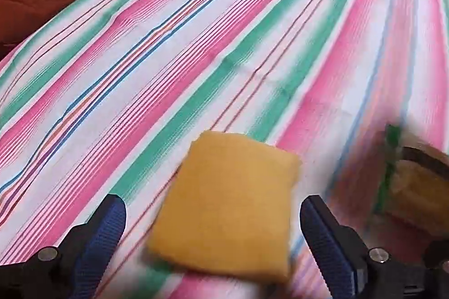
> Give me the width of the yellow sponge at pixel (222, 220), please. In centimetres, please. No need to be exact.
Looks like 5 centimetres.
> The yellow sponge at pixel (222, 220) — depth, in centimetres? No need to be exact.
Looks like 11 centimetres.
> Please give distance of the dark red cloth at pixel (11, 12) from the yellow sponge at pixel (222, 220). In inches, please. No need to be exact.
Looks like 11 inches.
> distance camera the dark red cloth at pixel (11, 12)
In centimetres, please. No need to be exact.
It's 22 centimetres away.
